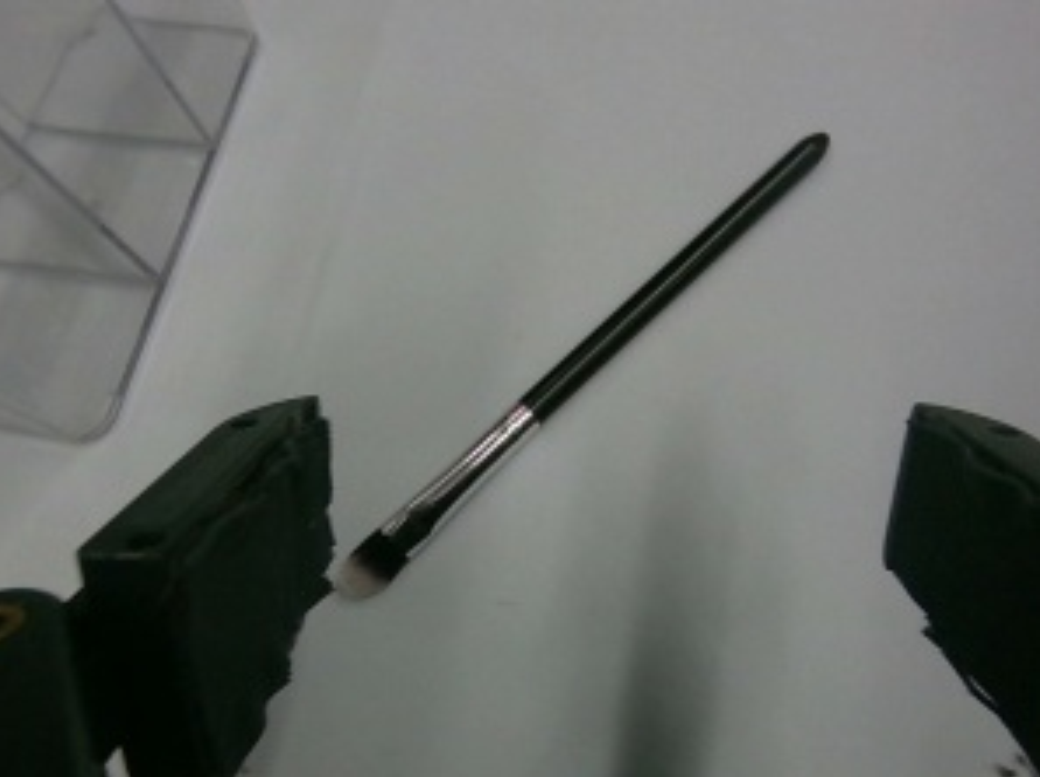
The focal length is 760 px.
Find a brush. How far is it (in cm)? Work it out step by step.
Position in the image: (586, 362)
Endpoints: (344, 592), (815, 133)
Apparent size = √((815 - 344)² + (592 - 133)²) = 658 px
Real size ≈ 15.6 cm
Depth = focal length × real size / apparent size = 760 × 15.6 / 658 = 18.0 cm
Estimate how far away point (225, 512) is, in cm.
7.5
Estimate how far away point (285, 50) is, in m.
0.216
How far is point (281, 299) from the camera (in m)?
0.188
